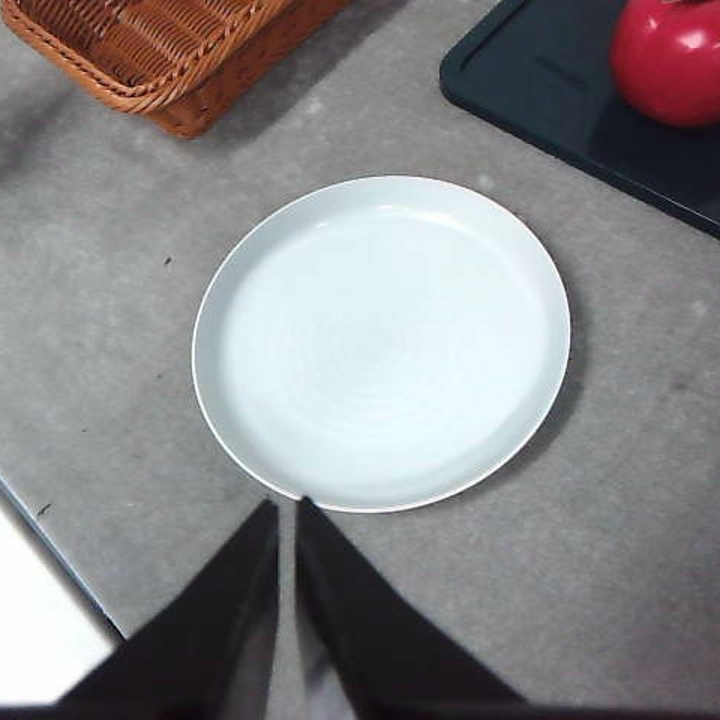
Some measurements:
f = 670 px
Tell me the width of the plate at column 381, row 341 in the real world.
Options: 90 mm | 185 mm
185 mm
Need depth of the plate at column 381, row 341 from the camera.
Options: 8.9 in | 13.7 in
13.7 in
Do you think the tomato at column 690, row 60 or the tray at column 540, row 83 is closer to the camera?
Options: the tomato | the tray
the tomato
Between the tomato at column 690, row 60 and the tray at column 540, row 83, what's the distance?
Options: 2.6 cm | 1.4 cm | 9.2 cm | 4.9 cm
9.2 cm
